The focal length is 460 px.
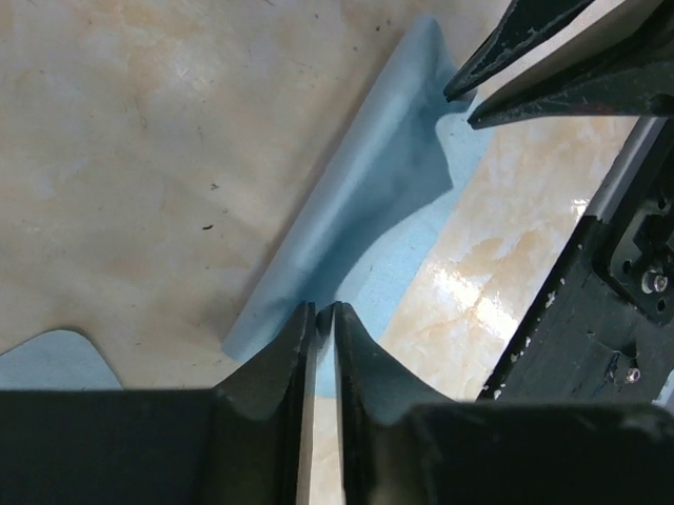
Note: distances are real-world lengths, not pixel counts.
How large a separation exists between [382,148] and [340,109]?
21 mm

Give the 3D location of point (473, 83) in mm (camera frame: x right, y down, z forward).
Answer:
(45, -56, 152)

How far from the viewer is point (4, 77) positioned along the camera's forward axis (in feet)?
0.405

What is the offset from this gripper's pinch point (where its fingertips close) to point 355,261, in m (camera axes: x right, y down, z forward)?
(0.011, -0.016, 0.029)

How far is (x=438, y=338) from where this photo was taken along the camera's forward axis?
0.668ft

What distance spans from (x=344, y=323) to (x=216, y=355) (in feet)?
0.211

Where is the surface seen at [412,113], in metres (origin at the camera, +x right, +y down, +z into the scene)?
(0.029, -0.054, 0.176)

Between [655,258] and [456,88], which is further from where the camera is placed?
[655,258]

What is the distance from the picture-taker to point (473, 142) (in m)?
0.197

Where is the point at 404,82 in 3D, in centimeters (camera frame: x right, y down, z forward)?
(2.5, -6.4, 17.2)

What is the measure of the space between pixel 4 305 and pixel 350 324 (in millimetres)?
103

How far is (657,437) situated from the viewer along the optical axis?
0.032 metres

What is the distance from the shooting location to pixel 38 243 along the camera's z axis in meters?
0.132

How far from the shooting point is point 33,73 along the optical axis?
0.126m

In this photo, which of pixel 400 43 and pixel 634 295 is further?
pixel 634 295

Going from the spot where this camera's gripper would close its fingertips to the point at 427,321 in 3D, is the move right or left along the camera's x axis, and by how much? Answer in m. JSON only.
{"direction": "right", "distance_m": 0.043}

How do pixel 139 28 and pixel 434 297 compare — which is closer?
pixel 139 28

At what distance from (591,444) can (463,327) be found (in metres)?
0.183

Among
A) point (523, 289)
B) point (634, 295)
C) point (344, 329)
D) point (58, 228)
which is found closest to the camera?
point (344, 329)

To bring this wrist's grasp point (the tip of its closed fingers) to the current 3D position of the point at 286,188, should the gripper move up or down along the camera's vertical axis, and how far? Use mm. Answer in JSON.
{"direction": "up", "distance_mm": 42}

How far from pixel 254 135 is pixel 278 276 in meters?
0.050

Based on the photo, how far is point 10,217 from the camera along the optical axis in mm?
129

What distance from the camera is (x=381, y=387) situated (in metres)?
0.079

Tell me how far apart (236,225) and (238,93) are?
0.147ft

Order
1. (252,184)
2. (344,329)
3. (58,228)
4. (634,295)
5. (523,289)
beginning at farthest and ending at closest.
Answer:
1. (634,295)
2. (523,289)
3. (252,184)
4. (58,228)
5. (344,329)

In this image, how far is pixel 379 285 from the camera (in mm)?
186

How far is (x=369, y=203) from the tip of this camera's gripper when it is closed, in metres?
0.049
